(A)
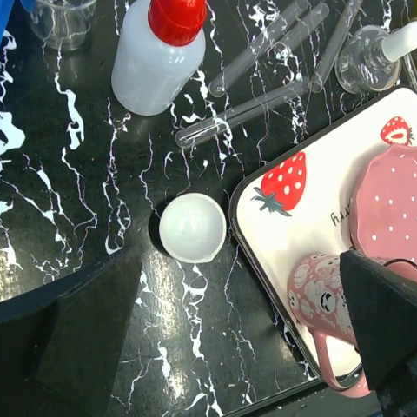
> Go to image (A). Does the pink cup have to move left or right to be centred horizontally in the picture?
left
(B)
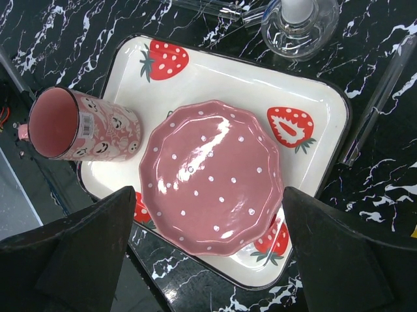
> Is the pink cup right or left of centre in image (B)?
left
